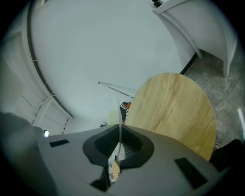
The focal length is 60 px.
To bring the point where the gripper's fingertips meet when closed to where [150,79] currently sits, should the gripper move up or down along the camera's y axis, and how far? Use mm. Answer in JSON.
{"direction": "up", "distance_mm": 164}

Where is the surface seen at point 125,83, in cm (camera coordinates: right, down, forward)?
(5.1, -19.1, 79.3)

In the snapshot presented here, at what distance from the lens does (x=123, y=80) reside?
2.501 ft

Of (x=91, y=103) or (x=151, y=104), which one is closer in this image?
(x=151, y=104)

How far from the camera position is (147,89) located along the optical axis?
0.345 m

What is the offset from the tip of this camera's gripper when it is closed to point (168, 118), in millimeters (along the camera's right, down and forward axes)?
(165, 21, 52)

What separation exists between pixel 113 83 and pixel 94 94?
461mm

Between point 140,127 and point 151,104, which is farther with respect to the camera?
point 140,127

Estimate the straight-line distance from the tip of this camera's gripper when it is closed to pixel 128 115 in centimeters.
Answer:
45.1

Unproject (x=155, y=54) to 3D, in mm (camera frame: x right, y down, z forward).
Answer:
(343, -438, 471)

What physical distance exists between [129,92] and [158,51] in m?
0.665

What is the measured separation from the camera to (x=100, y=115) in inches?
72.58

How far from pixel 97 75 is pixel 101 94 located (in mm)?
379

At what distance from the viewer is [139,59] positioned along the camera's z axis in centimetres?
53.8

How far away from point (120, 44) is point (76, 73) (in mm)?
713

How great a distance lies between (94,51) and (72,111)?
251.6cm

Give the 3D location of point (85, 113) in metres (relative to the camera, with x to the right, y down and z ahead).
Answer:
(-1.305, 0.595, 1.827)

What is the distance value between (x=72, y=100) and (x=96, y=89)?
97.9 centimetres

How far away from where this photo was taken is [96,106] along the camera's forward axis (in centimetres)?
136.6

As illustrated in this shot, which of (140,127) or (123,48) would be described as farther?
(123,48)

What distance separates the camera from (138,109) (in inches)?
15.32

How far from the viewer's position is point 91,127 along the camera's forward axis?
7.863 feet

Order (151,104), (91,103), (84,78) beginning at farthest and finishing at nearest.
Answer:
(91,103), (84,78), (151,104)

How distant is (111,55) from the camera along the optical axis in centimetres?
52.5

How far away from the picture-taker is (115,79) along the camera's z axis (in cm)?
75.4

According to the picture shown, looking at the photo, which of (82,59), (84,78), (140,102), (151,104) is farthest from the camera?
(84,78)

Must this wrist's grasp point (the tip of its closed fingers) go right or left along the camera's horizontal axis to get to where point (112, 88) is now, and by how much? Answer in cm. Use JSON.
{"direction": "left", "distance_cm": 13.7}
